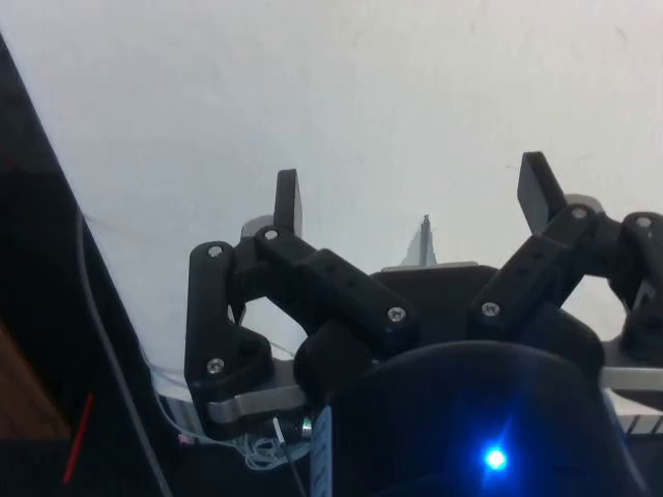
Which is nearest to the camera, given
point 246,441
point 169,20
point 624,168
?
point 169,20

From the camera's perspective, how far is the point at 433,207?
2.275 feet

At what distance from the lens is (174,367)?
91.3 centimetres

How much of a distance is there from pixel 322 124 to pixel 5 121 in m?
1.236

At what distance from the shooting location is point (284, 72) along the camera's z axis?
1.898ft

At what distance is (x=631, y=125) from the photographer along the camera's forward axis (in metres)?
0.620

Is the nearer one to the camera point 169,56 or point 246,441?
point 169,56

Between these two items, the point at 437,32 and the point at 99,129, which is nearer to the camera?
the point at 437,32

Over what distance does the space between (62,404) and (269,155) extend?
2.386 ft

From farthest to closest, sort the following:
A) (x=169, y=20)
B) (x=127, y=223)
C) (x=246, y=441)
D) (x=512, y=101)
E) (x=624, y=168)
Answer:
(x=246, y=441) > (x=127, y=223) > (x=624, y=168) > (x=512, y=101) > (x=169, y=20)

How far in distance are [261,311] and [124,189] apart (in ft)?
0.790

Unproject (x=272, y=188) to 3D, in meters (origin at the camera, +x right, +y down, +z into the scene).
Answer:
(-0.065, -0.076, 0.676)

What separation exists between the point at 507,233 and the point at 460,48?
239 mm

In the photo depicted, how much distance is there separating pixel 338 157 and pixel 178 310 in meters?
0.320

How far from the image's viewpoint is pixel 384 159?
2.128 ft

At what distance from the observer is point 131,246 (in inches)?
29.15

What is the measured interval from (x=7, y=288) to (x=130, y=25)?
0.726 meters

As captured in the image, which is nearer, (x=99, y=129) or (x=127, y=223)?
(x=99, y=129)

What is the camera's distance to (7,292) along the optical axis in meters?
1.100

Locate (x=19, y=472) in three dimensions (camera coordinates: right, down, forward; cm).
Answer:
(-53.5, 36.3, 108.1)

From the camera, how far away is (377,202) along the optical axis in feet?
2.261

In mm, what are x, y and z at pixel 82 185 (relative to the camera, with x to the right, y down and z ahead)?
(-267, -79, 674)

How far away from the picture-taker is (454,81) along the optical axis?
1.916ft
